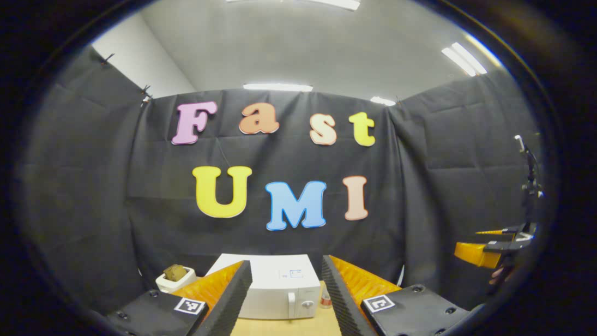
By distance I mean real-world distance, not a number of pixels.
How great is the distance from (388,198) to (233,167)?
105.2 centimetres

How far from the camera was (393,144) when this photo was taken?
1.21 metres

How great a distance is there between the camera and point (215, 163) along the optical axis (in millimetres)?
928

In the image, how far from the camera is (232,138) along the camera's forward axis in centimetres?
99.6

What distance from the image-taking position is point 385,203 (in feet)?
3.60

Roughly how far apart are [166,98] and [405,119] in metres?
1.84

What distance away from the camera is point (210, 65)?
2199mm

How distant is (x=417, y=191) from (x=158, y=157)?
167.8 centimetres

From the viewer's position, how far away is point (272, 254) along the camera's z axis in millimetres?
893

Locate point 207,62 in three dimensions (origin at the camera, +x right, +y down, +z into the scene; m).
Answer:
(-1.455, -2.090, 2.121)

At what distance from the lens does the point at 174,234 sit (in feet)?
2.47

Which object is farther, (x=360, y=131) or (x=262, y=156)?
(x=360, y=131)

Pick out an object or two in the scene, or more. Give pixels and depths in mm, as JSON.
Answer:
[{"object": "white microwave", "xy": [278, 287], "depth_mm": 450}, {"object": "white toaster", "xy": [166, 285], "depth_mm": 396}]

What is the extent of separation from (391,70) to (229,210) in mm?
3197

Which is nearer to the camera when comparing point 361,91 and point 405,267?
point 405,267

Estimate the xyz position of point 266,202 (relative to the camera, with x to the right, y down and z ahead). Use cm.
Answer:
(-18.1, 21.9, 95.4)

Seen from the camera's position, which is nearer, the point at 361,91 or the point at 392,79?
the point at 392,79

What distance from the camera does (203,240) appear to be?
0.80 meters
